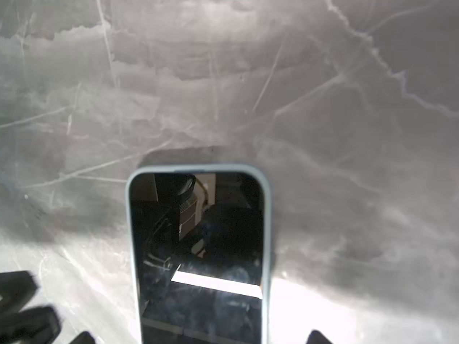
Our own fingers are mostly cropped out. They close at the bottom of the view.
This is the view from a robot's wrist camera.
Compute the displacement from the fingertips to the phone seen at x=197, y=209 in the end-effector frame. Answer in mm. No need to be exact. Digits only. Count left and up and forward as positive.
(-2, 28, 52)
